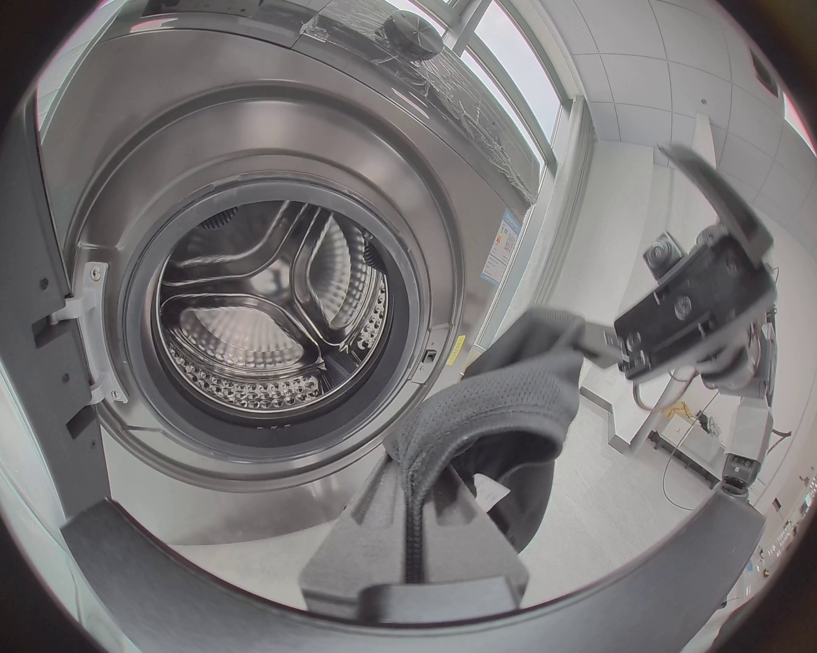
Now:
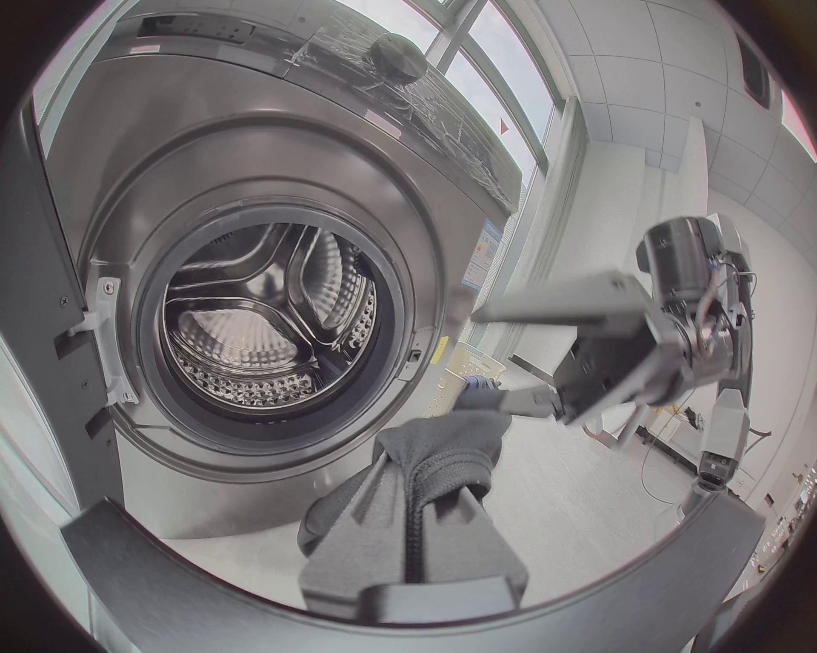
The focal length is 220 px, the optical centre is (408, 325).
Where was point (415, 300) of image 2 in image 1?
[431, 294]
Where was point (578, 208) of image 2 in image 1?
[588, 207]
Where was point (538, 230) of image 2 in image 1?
[548, 230]
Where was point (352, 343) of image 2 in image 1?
[361, 344]
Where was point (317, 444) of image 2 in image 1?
[323, 451]
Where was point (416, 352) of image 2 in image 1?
[431, 352]
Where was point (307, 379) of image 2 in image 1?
[313, 381]
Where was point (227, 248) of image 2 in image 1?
[230, 243]
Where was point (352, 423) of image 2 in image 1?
[362, 429]
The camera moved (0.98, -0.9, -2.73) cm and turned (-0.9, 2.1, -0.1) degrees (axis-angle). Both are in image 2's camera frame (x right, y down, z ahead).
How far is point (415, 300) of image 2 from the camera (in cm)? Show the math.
Same point in image 1: (431, 294)
Lens distortion: small
Without the rotation = (431, 294) rotated by (0.9, -2.1, 0.1) degrees = (423, 291)
Disparity in y = 291 − 300 = -9 px, too small to triangulate
Estimated depth ≈ 30.9 cm
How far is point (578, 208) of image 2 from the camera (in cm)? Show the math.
Same point in image 1: (588, 207)
Lens distortion: too large to triangulate
Estimated depth ≈ 166.7 cm
